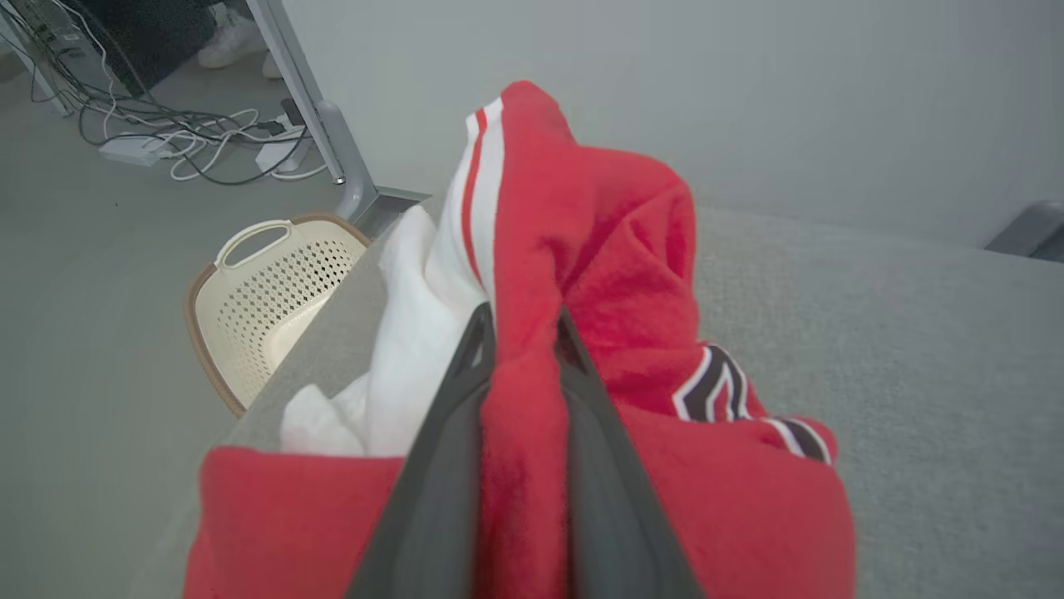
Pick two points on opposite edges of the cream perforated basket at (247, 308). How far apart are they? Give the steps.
Physical size: about 26.1 cm
Edge pixels: (203, 368), (317, 215)
Size in pixels = sqrt((317 - 203)^2 + (368 - 215)^2) = 191 px
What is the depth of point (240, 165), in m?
0.984
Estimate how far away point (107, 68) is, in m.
1.166
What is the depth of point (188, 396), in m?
0.618
